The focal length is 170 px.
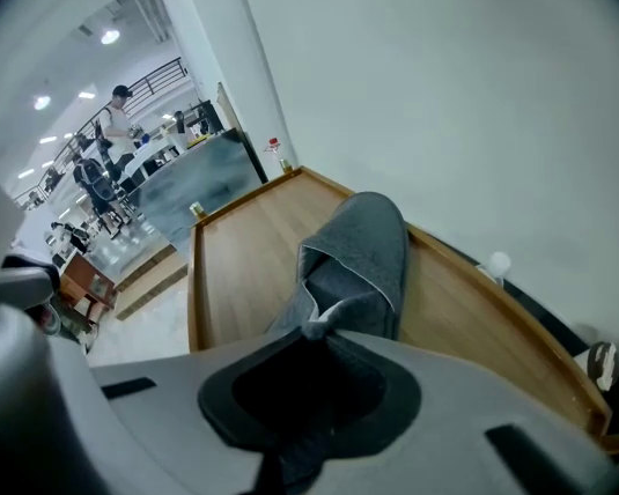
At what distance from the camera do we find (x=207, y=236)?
31.8 cm

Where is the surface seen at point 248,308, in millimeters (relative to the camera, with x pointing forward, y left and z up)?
(199, 74, -74)

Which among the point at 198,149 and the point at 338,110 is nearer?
the point at 338,110

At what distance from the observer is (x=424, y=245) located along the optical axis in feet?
0.61

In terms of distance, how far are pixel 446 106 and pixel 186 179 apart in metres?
0.80

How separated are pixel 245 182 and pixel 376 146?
0.56 meters

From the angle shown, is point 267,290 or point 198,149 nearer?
point 267,290

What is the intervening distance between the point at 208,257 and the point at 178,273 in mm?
1421

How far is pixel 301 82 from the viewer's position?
15.05 inches

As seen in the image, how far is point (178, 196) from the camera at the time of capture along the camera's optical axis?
23.29 inches

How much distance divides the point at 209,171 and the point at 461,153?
0.77 metres

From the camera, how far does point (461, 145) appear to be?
0.19 metres

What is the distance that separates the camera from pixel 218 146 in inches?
22.10

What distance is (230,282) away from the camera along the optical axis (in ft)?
0.76

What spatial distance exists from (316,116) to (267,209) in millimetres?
349

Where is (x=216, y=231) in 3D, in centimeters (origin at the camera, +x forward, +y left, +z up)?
(32.1, 18.4, 3.0)

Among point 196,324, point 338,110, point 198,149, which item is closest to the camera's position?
point 196,324

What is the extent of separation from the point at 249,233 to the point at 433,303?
284 millimetres

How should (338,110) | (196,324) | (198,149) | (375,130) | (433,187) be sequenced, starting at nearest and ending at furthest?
(196,324), (433,187), (375,130), (338,110), (198,149)

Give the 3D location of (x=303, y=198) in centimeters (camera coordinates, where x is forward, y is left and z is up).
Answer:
(32.0, 1.1, 9.3)

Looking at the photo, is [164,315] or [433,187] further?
[164,315]

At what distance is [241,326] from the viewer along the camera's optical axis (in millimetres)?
184

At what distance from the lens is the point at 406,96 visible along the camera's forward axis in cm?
20.6
